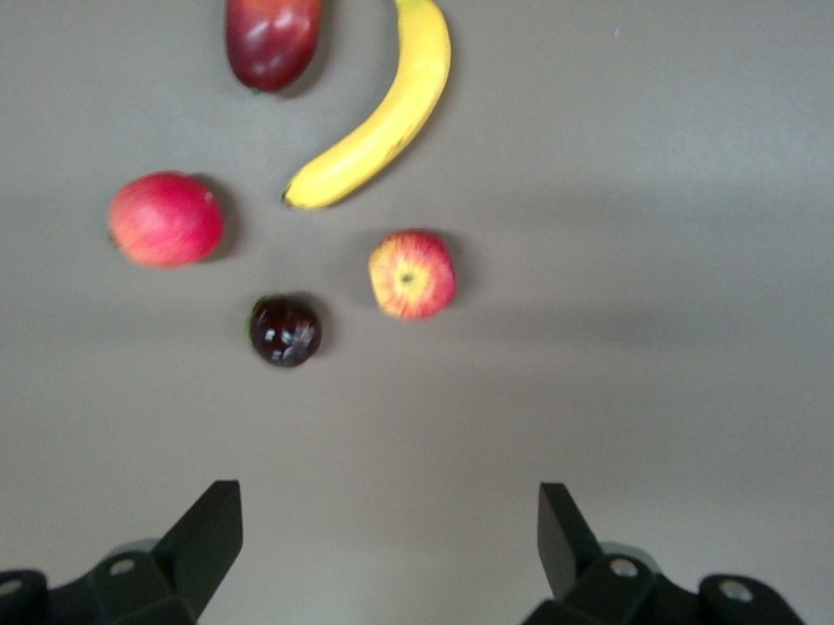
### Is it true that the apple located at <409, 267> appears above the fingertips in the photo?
yep

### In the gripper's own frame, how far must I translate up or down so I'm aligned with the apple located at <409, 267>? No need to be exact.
0.08 m up

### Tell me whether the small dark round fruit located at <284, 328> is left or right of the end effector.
left

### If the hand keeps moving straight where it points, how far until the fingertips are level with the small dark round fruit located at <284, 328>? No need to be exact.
0.24 m

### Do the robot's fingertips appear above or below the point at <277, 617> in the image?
above

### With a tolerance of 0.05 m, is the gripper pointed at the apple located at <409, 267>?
nope

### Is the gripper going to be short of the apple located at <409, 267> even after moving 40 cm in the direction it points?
nope

